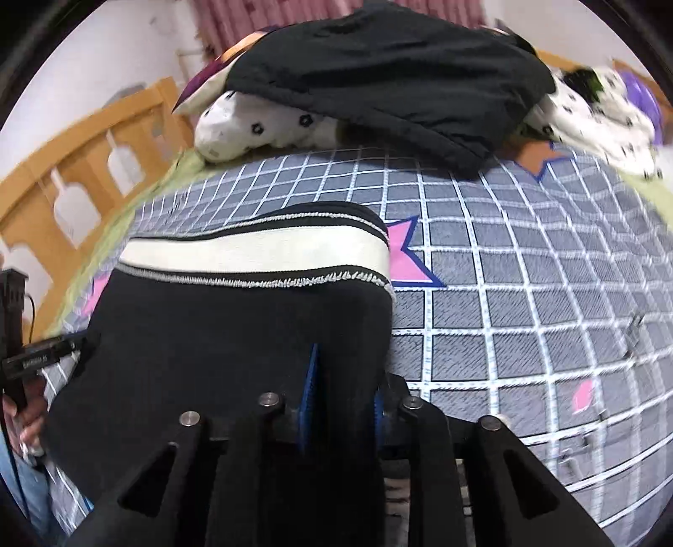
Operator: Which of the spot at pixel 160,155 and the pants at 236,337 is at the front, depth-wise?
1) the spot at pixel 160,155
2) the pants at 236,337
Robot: 2
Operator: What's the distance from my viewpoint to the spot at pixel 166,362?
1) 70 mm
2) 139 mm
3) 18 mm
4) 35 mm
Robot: 2
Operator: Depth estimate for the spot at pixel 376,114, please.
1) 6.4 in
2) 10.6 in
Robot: 2
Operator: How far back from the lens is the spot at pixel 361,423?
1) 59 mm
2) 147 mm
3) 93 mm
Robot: 3
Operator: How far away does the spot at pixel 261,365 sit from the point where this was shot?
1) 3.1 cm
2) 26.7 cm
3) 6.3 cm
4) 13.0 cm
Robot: 4
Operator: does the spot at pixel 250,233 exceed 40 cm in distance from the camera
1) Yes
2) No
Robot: 2
